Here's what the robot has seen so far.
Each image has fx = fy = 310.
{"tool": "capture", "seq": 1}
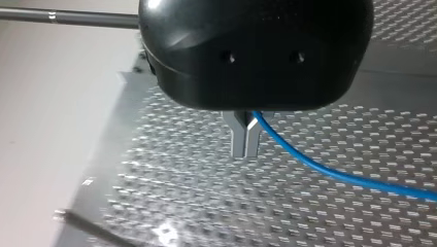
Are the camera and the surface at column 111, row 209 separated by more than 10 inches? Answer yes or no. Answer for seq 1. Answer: yes
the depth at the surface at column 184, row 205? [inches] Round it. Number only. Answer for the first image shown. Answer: 16
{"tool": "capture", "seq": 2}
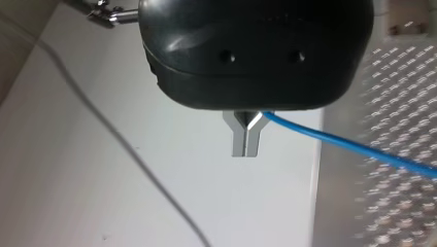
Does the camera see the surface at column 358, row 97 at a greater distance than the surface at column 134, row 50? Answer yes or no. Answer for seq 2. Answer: no
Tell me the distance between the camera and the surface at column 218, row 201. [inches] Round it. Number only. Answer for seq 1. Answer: 16
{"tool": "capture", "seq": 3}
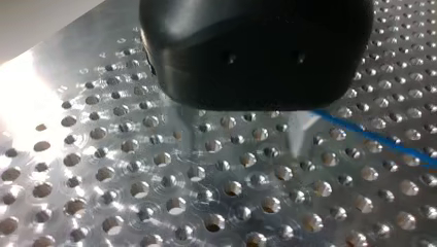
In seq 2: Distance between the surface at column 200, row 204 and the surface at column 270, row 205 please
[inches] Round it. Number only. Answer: 4
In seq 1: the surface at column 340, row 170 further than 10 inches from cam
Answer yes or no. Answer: yes
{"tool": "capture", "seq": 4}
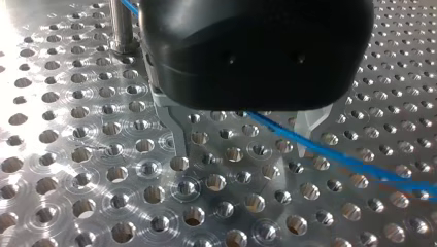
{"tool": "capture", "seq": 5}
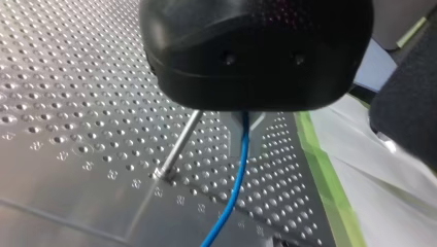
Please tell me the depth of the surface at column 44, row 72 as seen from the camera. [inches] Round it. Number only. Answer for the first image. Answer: 22
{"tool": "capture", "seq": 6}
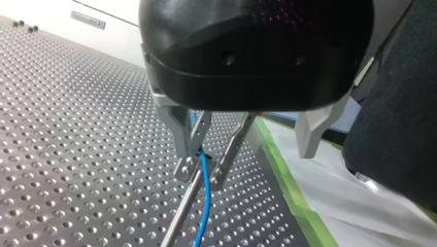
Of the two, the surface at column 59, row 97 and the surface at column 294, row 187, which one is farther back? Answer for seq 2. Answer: surface at column 59, row 97
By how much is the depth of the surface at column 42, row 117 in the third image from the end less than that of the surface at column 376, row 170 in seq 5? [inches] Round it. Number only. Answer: 16
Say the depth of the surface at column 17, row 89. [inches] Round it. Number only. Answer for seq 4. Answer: 7
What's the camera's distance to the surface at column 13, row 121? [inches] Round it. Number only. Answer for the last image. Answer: 14
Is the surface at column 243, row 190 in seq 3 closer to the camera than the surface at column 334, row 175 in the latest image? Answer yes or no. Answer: yes
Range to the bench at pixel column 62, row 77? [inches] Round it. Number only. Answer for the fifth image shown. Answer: 13
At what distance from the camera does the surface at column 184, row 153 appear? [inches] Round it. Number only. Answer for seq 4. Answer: 6
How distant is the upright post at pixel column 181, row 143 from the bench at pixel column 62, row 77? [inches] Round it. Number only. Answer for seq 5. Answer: 6
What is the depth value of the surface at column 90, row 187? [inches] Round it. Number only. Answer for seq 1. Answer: 17
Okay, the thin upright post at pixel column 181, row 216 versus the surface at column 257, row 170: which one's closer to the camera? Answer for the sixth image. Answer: thin upright post at pixel column 181, row 216
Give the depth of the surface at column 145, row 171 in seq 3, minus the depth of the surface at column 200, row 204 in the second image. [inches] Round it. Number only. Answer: -10
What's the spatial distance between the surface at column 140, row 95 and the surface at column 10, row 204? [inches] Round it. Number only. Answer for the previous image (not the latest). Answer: 8
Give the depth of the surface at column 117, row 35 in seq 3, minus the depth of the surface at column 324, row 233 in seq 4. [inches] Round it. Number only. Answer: 4
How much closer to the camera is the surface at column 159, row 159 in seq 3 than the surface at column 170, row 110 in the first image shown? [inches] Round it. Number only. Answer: 13
